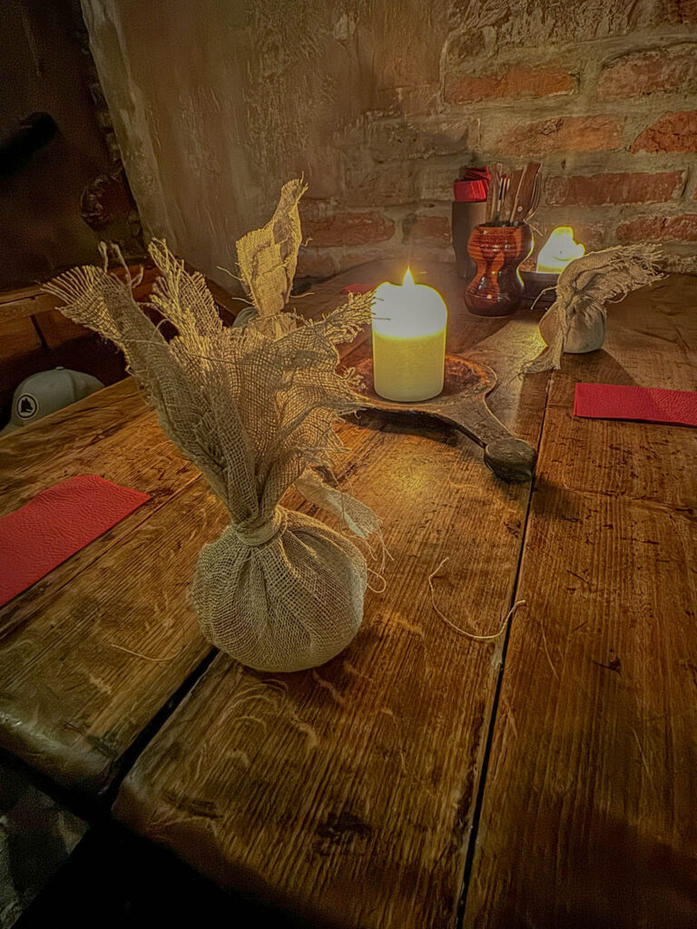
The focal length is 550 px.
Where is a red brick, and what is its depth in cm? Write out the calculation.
Location: (613, 189)
Opposite edges: (544, 192), (682, 185)
Size in pixels = sqrt((682 - 544)^2 + (192 - 185)^2) = 138 px
Actual size ≈ 23.1 cm
Depth = focal length * actual size / size in pixels = 550 * 23.1 / 138 = 92.1 cm
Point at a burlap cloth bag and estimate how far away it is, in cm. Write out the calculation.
Location: (250, 442)
Opposite edges: (158, 241), (314, 661)
Size in pixels = sqrt((314 - 158)^2 + (661 - 241)^2) = 448 px
Actual size ≈ 24.0 cm
Depth = focal length * actual size / size in pixels = 550 * 24.0 / 448 = 29.5 cm
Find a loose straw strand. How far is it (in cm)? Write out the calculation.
Location: (465, 630)
Opposite edges: (428, 585), (505, 630)
Size in pixels = sqrt((505 - 428)^2 + (630 - 585)^2) = 89 px
Actual size ≈ 5.3 cm
Depth = focal length * actual size / size in pixels = 550 * 5.3 / 89 = 32.8 cm
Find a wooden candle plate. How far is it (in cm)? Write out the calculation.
Location: (465, 415)
Opposite edges: (362, 358), (535, 457)
Size in pixels = sqrt((535 - 362)^2 + (457 - 358)^2) = 199 px
Actual size ≈ 17.9 cm
Depth = focal length * actual size / size in pixels = 550 * 17.9 / 199 = 49.5 cm
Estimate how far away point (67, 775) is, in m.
0.292
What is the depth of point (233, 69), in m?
1.163
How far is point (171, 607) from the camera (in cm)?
36.6
